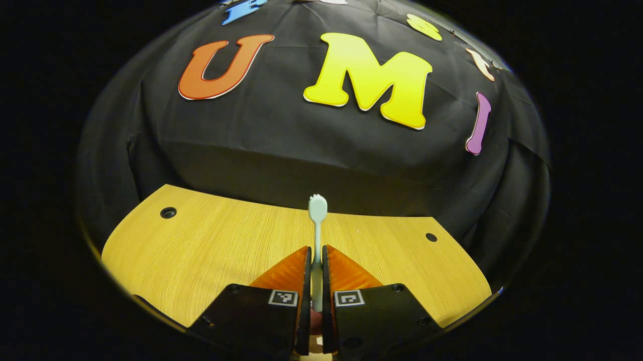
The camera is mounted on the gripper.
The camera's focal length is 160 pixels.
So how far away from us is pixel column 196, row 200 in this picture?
35.3cm
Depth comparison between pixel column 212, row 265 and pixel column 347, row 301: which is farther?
Pixel column 212, row 265
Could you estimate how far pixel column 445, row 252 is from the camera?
36.1cm
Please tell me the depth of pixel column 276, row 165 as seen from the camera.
37.3cm
